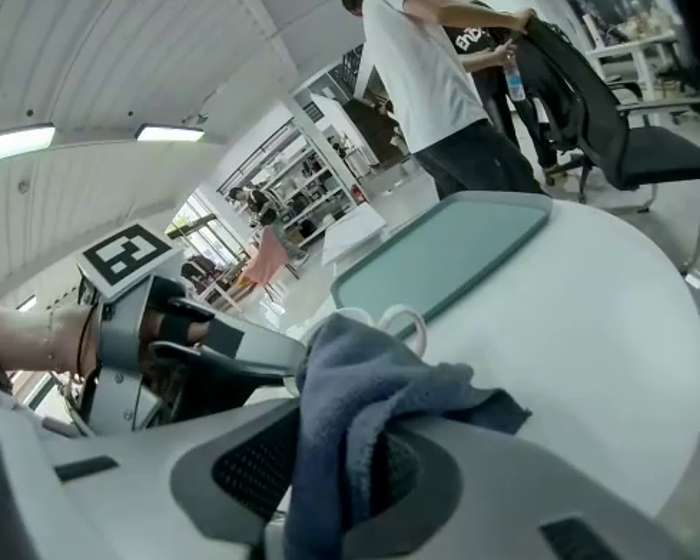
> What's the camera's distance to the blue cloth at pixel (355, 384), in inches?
Approx. 3.4 inches
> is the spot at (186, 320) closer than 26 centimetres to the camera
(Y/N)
Y
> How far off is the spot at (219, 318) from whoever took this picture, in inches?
Approx. 4.8 inches
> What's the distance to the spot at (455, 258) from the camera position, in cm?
Approx. 30.6 centimetres
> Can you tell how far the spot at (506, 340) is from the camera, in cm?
Approx. 17.4 centimetres
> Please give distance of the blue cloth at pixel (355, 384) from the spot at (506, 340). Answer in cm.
Approx. 16.4 centimetres
